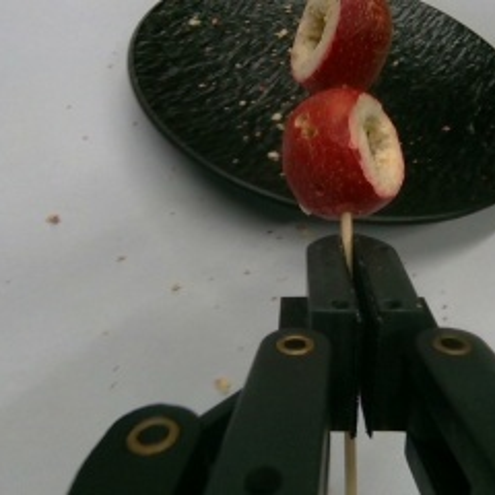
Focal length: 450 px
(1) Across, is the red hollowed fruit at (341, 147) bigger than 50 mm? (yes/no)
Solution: No.
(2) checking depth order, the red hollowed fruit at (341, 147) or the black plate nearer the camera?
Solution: The red hollowed fruit.
